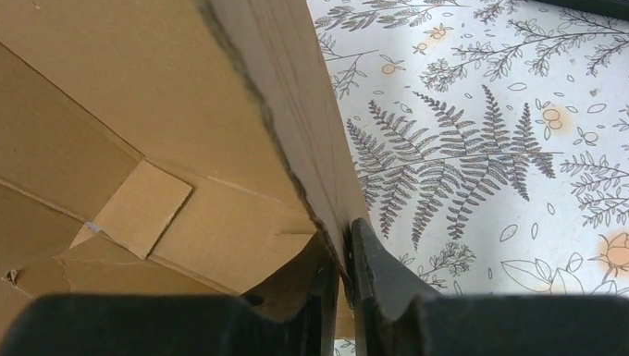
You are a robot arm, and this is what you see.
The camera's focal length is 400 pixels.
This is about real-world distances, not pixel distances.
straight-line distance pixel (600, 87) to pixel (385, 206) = 0.144 meters
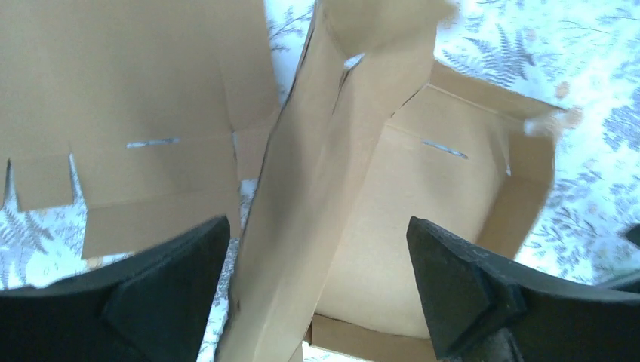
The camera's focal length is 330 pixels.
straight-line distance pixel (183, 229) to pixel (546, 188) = 0.412 meters
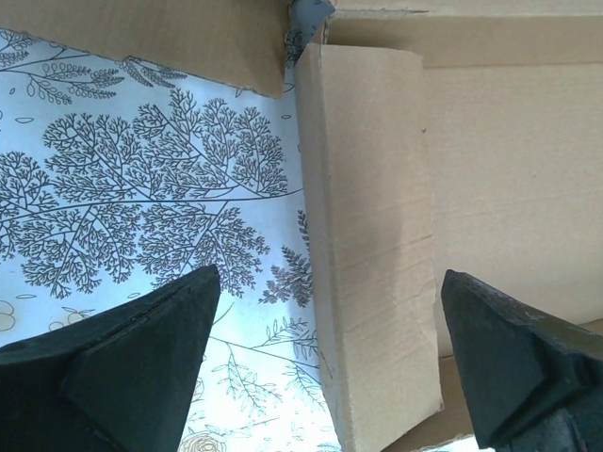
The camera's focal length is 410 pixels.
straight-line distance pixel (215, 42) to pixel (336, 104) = 0.056 meters
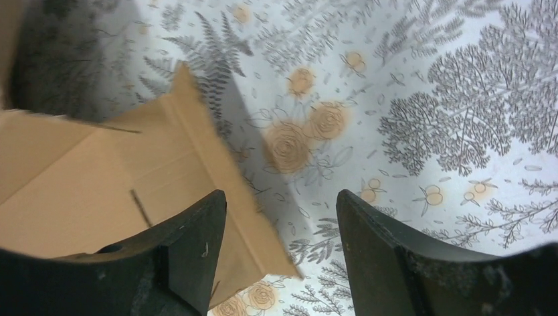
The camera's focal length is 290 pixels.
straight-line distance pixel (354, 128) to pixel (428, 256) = 0.173 meters
